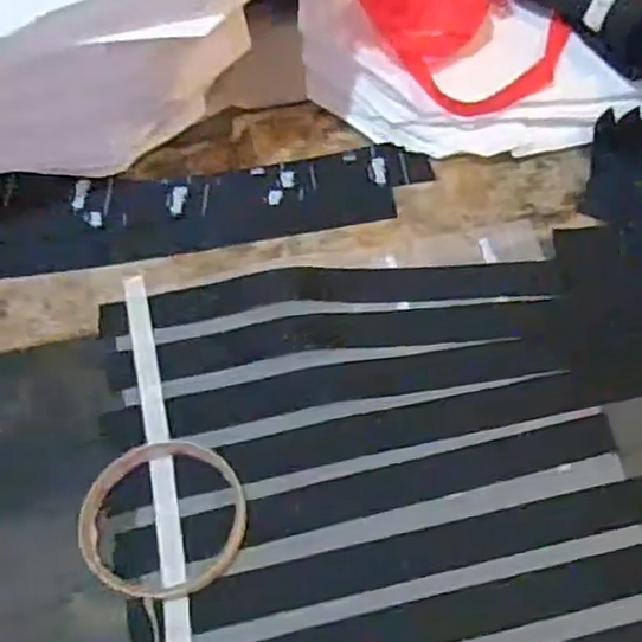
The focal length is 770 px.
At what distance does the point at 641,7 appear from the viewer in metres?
0.523

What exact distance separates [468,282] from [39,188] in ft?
0.932

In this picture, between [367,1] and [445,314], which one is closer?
[445,314]

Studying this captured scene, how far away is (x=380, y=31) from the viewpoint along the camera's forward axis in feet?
1.705

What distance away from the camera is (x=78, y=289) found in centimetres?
50.2

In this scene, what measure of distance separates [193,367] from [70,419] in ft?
0.236

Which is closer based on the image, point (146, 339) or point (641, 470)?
point (641, 470)

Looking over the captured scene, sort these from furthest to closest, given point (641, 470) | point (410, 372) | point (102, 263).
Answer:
point (102, 263)
point (410, 372)
point (641, 470)

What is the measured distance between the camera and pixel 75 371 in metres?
0.469

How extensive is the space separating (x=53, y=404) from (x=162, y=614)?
13.6 cm

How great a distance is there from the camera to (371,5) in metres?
0.520

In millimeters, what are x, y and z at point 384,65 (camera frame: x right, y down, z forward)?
(44, -171, 525)

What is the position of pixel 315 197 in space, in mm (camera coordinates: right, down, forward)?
(-2, -83, 525)

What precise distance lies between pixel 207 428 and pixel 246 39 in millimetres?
281

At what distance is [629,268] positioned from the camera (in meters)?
0.482

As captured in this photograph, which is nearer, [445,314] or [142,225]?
[445,314]

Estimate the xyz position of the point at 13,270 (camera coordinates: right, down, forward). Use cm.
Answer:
(-18.9, -3.1, 51.4)

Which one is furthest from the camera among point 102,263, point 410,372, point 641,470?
point 102,263

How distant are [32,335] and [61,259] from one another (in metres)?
0.056

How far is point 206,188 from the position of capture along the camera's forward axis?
0.529 m

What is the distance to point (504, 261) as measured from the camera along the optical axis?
49.4 cm

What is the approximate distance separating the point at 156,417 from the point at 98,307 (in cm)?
8.6

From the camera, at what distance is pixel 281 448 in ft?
1.459
